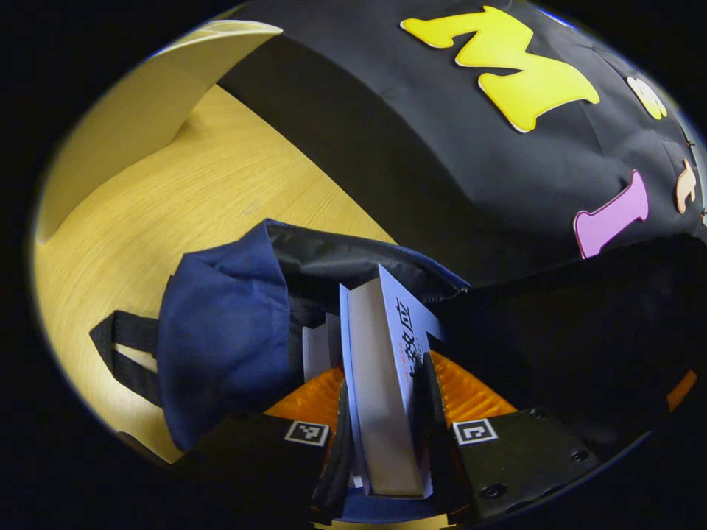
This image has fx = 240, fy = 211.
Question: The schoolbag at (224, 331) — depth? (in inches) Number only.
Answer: 5.0

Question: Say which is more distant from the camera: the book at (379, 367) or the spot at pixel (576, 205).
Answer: spot at pixel (576, 205)

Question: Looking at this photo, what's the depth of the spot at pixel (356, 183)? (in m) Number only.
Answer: 0.407

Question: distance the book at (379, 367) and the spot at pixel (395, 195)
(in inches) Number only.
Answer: 14.2

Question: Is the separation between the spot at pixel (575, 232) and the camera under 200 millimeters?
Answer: No.

